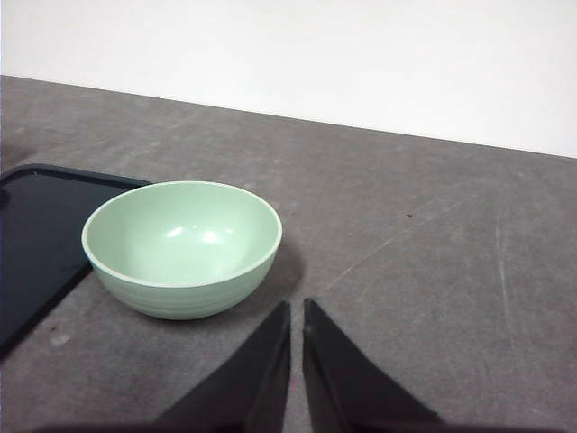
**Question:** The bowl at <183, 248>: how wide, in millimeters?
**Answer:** ~122 millimeters

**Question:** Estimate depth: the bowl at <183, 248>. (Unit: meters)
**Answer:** ~0.355 meters

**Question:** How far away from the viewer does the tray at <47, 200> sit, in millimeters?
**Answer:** ~399 millimeters

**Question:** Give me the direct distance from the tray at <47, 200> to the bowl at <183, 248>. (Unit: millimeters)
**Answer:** ~156 millimeters

